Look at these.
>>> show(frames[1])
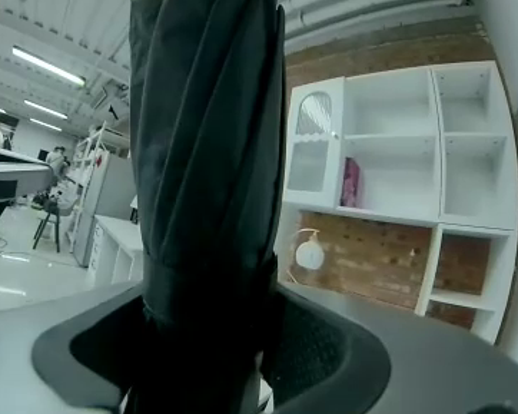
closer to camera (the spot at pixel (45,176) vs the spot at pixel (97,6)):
The spot at pixel (45,176).
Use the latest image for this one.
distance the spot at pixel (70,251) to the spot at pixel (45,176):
3050 mm.
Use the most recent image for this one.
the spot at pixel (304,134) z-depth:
1029 mm.
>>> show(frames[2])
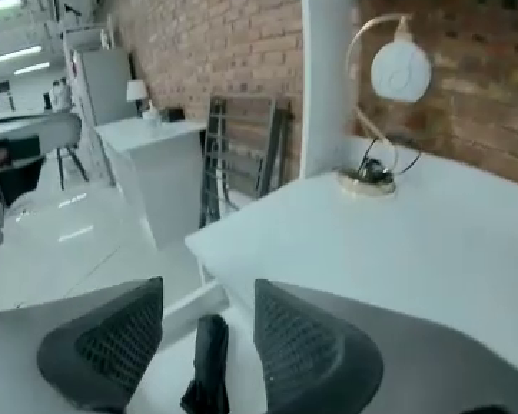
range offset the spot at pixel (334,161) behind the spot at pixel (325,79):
162 mm.
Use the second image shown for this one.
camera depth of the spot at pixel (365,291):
315 mm.
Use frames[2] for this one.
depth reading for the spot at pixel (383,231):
411 mm.
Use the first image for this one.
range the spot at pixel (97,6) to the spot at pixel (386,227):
2970 mm.
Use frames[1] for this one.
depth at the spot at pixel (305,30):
1243 mm.
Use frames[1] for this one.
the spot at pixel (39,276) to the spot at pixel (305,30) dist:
3006 mm.
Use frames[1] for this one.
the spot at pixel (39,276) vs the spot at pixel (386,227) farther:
The spot at pixel (39,276).
